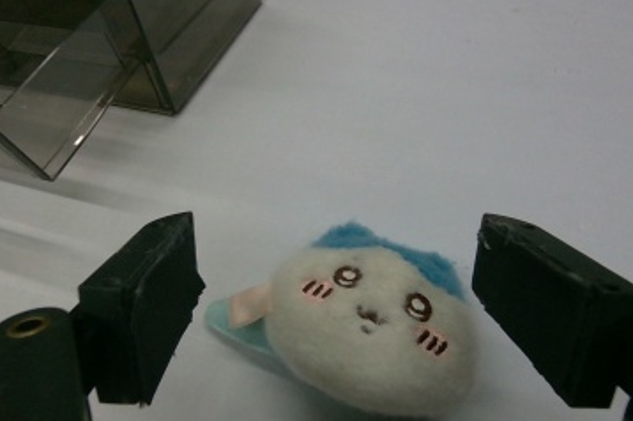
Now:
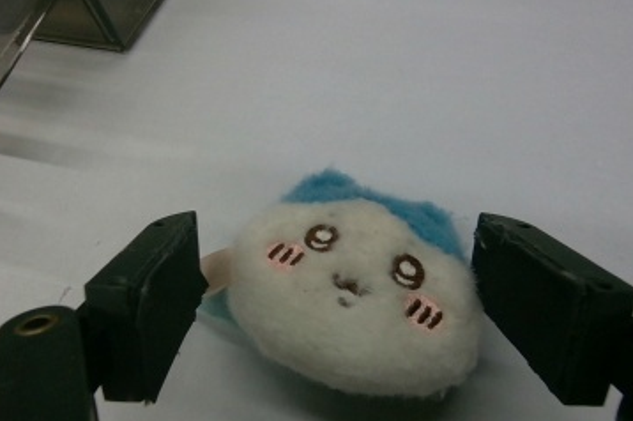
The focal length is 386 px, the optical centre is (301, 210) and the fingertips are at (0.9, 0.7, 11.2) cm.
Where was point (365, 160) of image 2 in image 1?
[381, 218]
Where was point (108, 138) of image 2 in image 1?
[158, 188]
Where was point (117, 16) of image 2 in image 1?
[173, 86]
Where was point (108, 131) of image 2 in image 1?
[158, 182]
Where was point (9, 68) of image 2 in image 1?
[91, 127]
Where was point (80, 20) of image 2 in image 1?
[143, 89]
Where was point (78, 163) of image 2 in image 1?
[131, 208]
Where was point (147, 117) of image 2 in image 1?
[192, 171]
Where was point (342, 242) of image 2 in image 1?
[364, 280]
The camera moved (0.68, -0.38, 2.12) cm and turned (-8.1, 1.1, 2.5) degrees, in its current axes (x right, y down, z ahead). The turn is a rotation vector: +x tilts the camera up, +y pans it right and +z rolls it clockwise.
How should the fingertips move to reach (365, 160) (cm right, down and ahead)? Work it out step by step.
Same point in image 1: (381, 218)
Lens distortion: small
Without the rotation = (381, 218) rotated by (8.1, -1.1, -2.5) degrees = (373, 160)
Disparity in x = 373 - 365 = 8 px, too small to triangulate
Depth by eye ≈ 14.1 cm
Right of the camera = (x - centre x) · depth / focal length = (365 - 301) · 14.1 / 386 = 2.3 cm
Down from the camera = (y - centre y) · depth / focal length = (160 - 210) · 14.1 / 386 = -1.8 cm
From the fingertips = (right, down, depth) - fingertips = (2.3, -1.8, 14.1) - (0.9, 0.7, 11.2) = (1.4, -2.5, 2.9) cm
Would closing now pinch that exact spot? no
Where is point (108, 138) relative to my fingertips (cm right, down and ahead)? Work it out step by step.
Same point in image 1: (158, 188)
Lens distortion: small
Without the rotation = (158, 188) rotated by (8.1, -1.1, -2.5) degrees = (145, 139)
Disparity in x = 145 - 108 = 37 px
Pixels from centre = 145 - 301 = -156 px
Depth = (focal length · move right - pixels from centre · move ahead) / disparity = (386 · 0.68 - (-156) · 2.12) / 37 = (262.48 - (-330.72)) / 37 = 593.2 / 37 = 16.0 cm
Right of the camera = (x - centre x) · depth / focal length = (108 - 301) · 16.0 / 386 = -8.0 cm
Down from the camera = (y - centre y) · depth / focal length = (138 - 210) · 16.0 / 386 = -3.0 cm
From the fingertips = (right, down, depth) - fingertips = (-8.0, -3.0, 16.0) - (0.9, 0.7, 11.2) = (-8.9, -3.7, 4.8) cm
Would closing now pinch that exact spot? no
